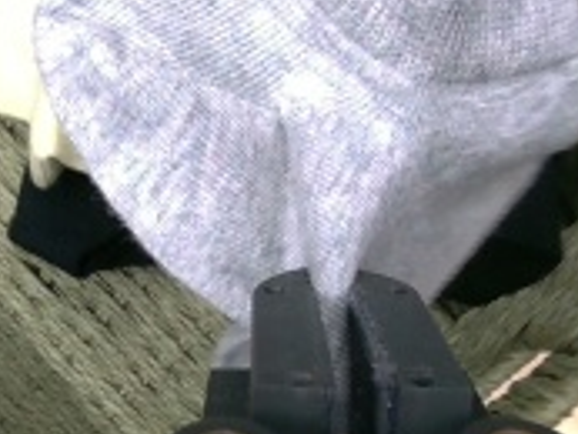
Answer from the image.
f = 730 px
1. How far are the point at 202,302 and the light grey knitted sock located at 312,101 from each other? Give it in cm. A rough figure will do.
14
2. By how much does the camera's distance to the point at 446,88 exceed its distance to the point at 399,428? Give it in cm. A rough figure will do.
5
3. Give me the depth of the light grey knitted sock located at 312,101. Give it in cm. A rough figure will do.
13
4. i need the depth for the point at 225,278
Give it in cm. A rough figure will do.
14
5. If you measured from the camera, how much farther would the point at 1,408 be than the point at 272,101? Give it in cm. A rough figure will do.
13
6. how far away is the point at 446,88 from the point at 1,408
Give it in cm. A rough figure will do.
21
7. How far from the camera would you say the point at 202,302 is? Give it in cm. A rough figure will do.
26
